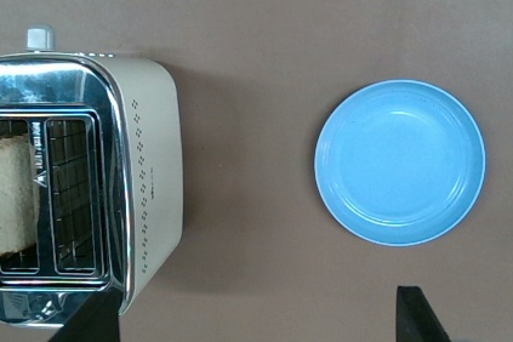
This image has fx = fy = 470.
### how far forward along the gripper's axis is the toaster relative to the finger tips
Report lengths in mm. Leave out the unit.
239

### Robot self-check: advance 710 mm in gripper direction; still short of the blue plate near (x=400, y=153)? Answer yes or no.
No

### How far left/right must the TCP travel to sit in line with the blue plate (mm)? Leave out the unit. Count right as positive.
+142

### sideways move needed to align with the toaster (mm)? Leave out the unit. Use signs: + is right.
-155

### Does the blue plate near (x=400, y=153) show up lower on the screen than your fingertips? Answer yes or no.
No

